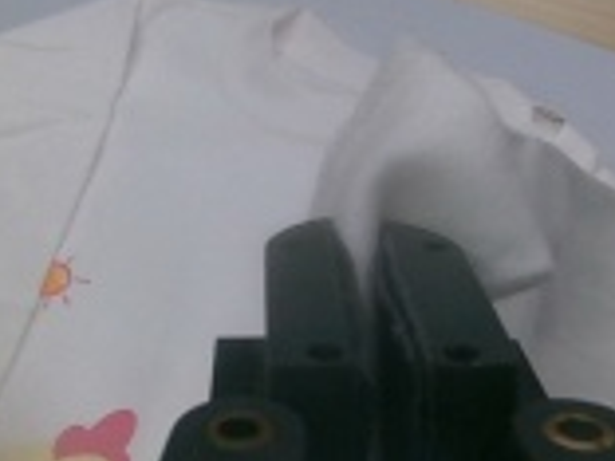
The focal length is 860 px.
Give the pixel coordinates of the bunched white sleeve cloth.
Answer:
[431,171]

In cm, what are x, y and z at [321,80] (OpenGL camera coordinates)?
(0.5, 6.2, -35.4)

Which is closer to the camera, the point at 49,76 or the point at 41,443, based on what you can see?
the point at 41,443

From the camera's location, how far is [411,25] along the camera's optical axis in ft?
1.26

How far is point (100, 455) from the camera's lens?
0.24 meters

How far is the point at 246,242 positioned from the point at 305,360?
0.22 meters

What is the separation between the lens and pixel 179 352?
0.26 metres

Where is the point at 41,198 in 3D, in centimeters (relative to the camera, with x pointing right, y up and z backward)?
(-10.1, 1.2, -32.1)

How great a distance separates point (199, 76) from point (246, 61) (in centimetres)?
2.2

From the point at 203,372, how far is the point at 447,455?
188mm

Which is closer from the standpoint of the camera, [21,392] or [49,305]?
[21,392]

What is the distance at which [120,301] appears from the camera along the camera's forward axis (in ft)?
0.93

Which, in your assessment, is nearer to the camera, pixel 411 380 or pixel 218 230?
pixel 411 380

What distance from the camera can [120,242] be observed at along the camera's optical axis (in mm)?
302

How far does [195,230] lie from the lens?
302 mm

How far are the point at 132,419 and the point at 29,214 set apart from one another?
105 mm

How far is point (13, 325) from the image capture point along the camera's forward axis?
0.28 metres

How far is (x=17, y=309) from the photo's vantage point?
0.28 m
